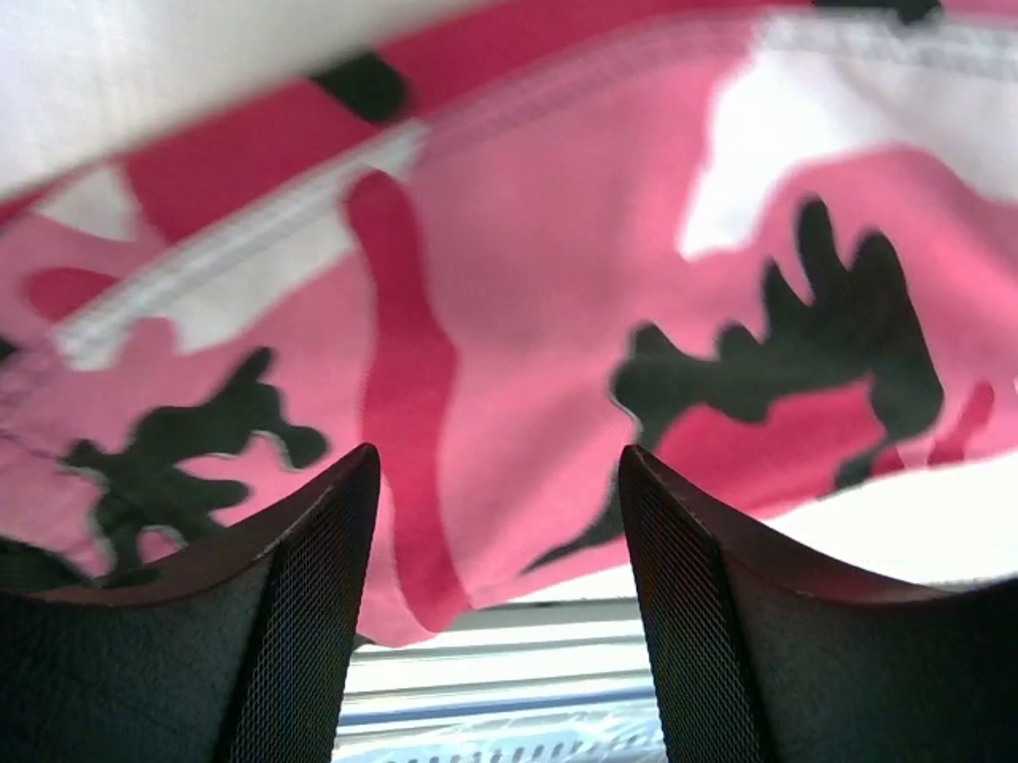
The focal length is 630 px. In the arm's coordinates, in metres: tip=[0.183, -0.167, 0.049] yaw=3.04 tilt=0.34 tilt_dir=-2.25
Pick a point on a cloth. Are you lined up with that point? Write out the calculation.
Cloth: at (538, 237)
Spot straight below the gripper: (474, 382)
Offset right in the image: about 0.017 m
Offset up in the image: about 0.043 m
Image right, in the arm's axes = (cos(yaw), sin(yaw)) = (cos(3.04), sin(3.04)) = (-0.995, 0.101)
Image up, in the arm's axes = (-sin(yaw), cos(yaw)) = (-0.101, -0.995)
Move = offset right * image right + offset up * image up = 0.017 * (-0.995, 0.101) + 0.043 * (-0.101, -0.995) = (-0.021, -0.041) m
Goal = tip + move = (0.183, -0.167) + (-0.021, -0.041) = (0.162, -0.208) m
Distance to move = sqrt((-0.021)^2 + (-0.041)^2) = 0.046 m
Lined up (within 0.02 m)? 0.046 >= 0.02, so no
